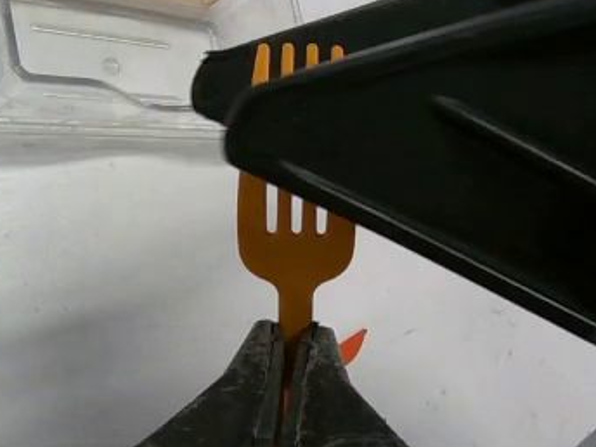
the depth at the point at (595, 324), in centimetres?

Approximately 11.9cm

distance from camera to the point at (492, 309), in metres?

Approximately 0.543m

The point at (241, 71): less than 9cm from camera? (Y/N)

N

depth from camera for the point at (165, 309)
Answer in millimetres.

Approximately 341mm

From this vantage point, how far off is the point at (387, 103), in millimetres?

Approximately 111mm

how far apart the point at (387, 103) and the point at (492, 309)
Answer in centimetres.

Approximately 46.4cm

